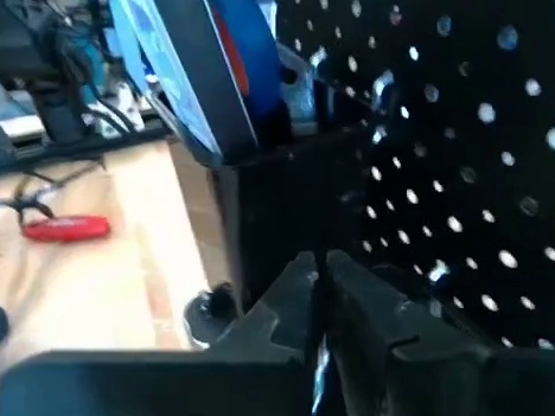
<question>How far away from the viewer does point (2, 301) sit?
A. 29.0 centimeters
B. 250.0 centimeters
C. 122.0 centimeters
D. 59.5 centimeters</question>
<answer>A</answer>
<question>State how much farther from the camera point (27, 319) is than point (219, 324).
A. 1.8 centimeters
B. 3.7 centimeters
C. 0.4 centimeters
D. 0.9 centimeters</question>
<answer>B</answer>
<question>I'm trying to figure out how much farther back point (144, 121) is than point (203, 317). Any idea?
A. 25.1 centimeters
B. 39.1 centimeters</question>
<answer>A</answer>
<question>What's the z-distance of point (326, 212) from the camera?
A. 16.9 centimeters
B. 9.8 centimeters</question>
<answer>A</answer>
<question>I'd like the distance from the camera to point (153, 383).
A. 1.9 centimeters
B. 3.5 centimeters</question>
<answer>B</answer>
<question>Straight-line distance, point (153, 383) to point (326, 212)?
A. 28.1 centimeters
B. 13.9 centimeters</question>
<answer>B</answer>
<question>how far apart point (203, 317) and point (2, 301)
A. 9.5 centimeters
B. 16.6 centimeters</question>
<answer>B</answer>
